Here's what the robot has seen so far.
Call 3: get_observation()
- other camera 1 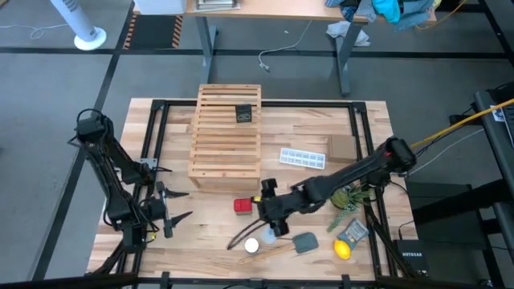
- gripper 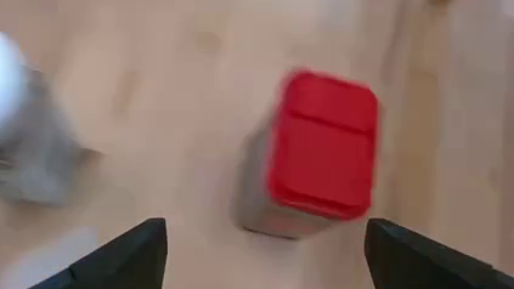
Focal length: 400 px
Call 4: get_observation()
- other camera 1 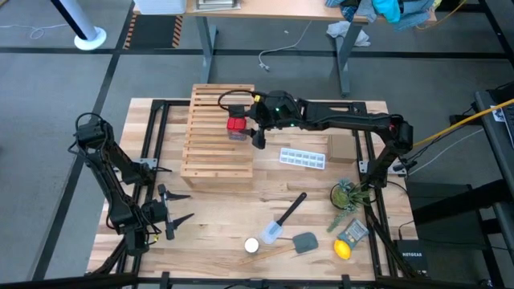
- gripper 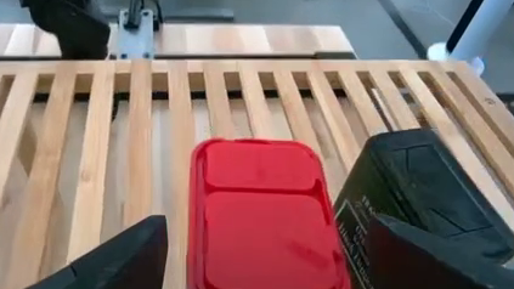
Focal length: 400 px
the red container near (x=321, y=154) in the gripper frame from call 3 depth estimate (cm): 16.9
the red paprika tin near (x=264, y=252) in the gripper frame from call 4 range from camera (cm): 11.1
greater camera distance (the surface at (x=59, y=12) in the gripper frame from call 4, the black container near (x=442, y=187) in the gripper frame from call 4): surface at (x=59, y=12) in the gripper frame from call 4
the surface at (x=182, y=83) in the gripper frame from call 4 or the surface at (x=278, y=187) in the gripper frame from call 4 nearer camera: surface at (x=278, y=187) in the gripper frame from call 4
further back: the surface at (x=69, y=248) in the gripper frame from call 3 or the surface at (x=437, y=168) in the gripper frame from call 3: surface at (x=437, y=168) in the gripper frame from call 3
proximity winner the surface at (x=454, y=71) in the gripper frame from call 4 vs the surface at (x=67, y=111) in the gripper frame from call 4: surface at (x=67, y=111) in the gripper frame from call 4
